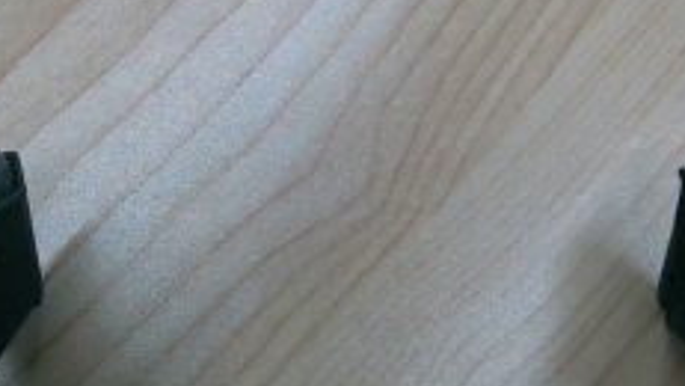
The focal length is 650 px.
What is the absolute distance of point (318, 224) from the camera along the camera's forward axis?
0.099m

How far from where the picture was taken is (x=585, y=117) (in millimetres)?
110

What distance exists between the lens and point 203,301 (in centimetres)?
9.4

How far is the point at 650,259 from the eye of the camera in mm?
101

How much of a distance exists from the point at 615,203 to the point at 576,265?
0.042 feet

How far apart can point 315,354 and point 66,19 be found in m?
0.073

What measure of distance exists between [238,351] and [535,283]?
0.148 ft

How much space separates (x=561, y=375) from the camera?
9.3 centimetres

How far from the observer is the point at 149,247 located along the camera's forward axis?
0.096 metres

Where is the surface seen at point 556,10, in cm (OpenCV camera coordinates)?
(3.8, -3.3, 11.8)

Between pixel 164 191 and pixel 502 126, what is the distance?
56 mm

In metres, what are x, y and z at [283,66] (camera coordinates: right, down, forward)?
(-0.010, -0.022, 0.110)

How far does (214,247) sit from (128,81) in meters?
0.033

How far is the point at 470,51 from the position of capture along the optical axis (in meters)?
0.113

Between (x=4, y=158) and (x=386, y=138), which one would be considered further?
(x=386, y=138)

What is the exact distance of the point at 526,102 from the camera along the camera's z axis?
0.361 feet

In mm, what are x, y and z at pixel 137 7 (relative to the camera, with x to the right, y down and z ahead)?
(-37, -33, 113)

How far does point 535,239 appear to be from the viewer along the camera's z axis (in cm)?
10.1

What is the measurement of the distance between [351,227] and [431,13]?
43 mm

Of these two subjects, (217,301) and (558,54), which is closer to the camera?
(217,301)

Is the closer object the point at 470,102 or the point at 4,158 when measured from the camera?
the point at 4,158
